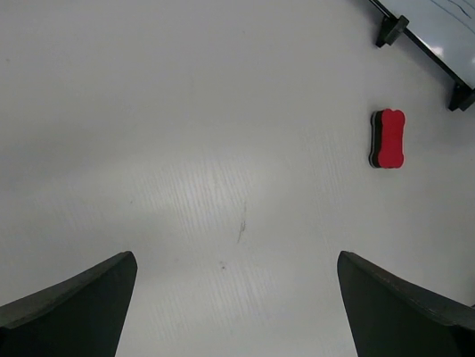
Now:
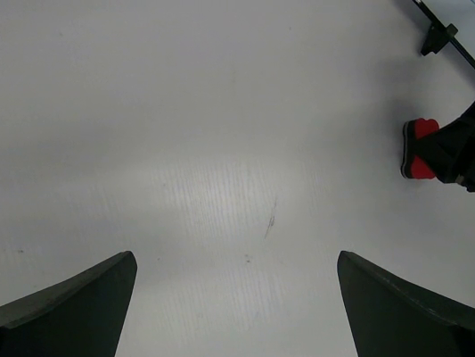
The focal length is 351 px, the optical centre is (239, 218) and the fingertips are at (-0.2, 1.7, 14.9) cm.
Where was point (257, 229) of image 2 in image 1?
[229, 235]
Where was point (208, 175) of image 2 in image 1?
[175, 186]
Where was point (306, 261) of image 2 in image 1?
[281, 262]
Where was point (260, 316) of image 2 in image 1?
[240, 320]
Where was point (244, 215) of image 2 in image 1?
[214, 222]
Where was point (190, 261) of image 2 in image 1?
[165, 271]
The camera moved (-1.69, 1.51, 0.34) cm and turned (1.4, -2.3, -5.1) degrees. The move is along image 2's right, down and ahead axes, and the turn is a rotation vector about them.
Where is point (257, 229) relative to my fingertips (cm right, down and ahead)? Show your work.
Match in image 1: (229, 235)
Lens distortion: small
Without the rotation = (229, 235) rotated by (-1.4, 2.3, 5.1) degrees = (241, 243)
Shift in x = 241 - 257 = -16 px
Pixels from centre = 241 - 239 = 2 px
Depth = (focal length × move right - pixels from centre × move ahead) / shift = (351 × (-1.69) - 2 × 0.34) / (-16) = (-593.19 - 0.68) / (-16) = -593.87 / (-16) = 37.1 cm
Right of the camera = (x - centre x) × depth / focal length = (257 - 239) × 37.1 / 351 = 1.9 cm
Down from the camera = (y - centre y) × depth / focal length = (229 - 218) × 37.1 / 351 = 1.2 cm
Offset = (right, down, depth) - fingertips = (1.9, 1.2, 37.1) - (-0.2, 1.7, 14.9) = (2.1, -0.5, 22.2) cm
Between the fingers? no
